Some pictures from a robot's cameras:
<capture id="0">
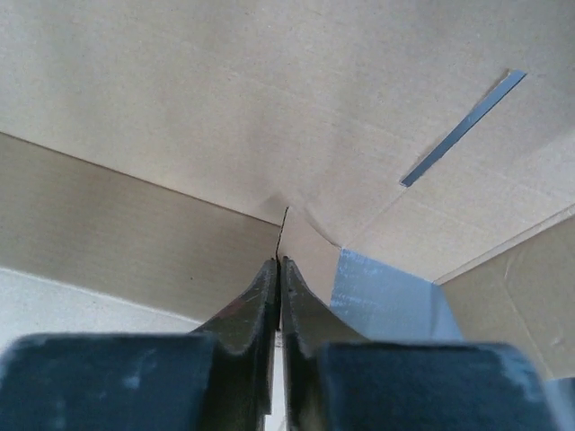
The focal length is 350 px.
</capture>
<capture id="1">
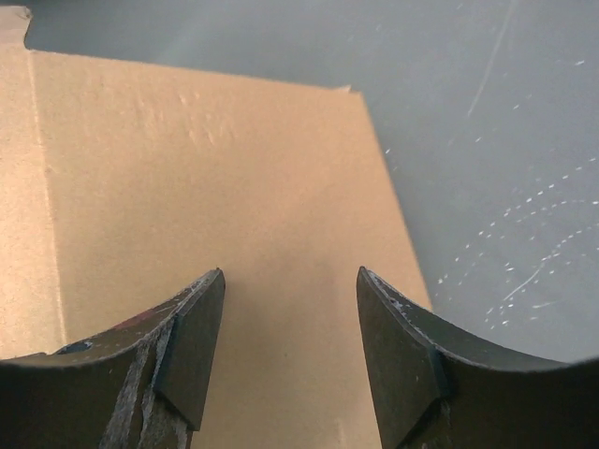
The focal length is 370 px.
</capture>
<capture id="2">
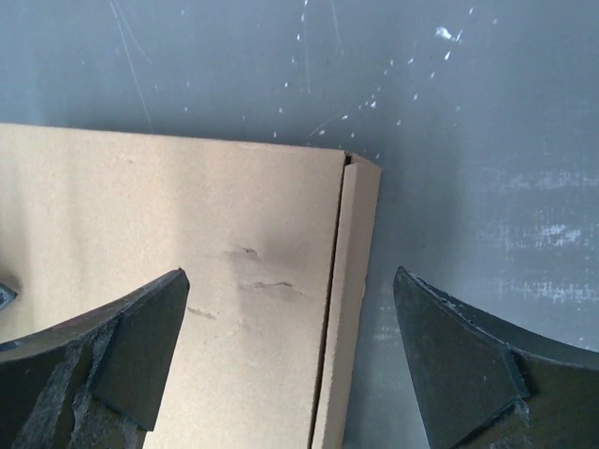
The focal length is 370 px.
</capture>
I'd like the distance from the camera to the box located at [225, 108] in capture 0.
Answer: Roughly 0.136m from the viewpoint.
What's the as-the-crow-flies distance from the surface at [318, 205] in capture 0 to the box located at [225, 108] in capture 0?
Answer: It comes to 0.068m.
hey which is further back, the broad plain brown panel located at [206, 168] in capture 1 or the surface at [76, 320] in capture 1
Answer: The broad plain brown panel located at [206, 168] in capture 1 is the more distant one.
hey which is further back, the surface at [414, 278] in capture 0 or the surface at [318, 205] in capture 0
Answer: the surface at [414, 278] in capture 0
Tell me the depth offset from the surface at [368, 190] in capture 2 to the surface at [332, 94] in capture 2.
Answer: By about 0.035m.
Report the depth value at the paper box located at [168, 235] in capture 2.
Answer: Somewhere near 0.190m.
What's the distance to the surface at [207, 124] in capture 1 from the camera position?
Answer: 0.185m or so.
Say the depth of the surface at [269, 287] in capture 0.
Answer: About 0.109m from the camera.
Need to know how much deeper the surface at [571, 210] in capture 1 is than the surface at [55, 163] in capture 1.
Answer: Something like 0.146m.
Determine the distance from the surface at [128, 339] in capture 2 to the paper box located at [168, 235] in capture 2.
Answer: Approximately 0.101m.
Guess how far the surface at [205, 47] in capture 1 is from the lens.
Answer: Depth: 0.314m.
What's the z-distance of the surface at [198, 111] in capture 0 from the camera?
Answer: Depth: 0.139m.
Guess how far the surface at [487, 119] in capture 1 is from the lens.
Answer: The camera is 0.309m from the surface at [487, 119] in capture 1.
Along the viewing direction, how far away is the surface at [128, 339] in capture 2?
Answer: Roughly 0.096m.
